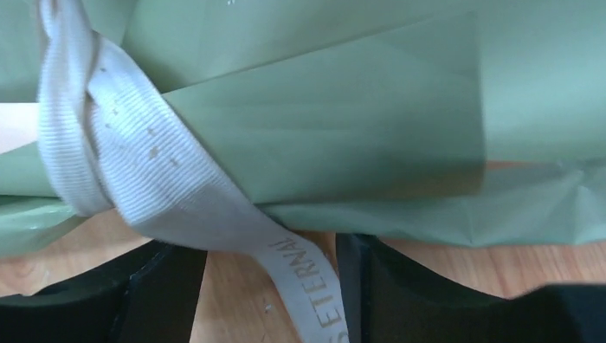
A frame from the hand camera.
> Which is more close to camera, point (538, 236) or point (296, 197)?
Point (296, 197) is the nearer one.
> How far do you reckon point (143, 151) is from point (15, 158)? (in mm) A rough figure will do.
Estimated: 51 millimeters.
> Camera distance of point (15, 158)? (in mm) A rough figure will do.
I'd estimate 107 millimeters.
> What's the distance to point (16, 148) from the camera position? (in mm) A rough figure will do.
Roughly 107 millimeters.
